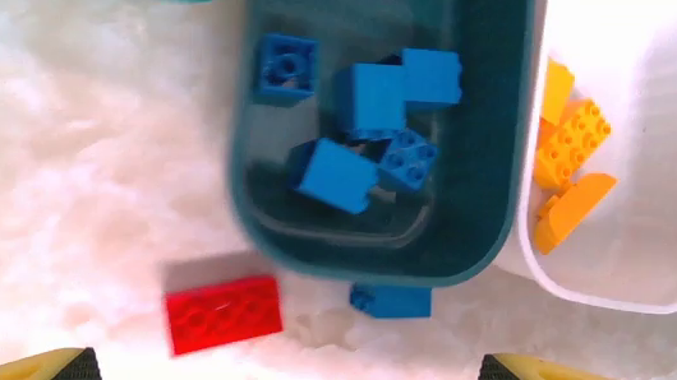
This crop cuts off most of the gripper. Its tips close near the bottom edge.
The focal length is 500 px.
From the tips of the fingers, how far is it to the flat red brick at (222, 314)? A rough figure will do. 190 mm
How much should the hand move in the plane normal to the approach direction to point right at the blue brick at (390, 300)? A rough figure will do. right 60 mm; down 116 mm
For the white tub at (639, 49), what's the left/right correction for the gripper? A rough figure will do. right 272 mm
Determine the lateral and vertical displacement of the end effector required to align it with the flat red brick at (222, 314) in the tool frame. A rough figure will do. left 36 mm; down 110 mm
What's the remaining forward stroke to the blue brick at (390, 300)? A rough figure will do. 170 mm
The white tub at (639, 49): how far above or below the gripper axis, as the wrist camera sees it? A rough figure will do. up 3 mm
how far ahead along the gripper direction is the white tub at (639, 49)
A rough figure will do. 329 mm
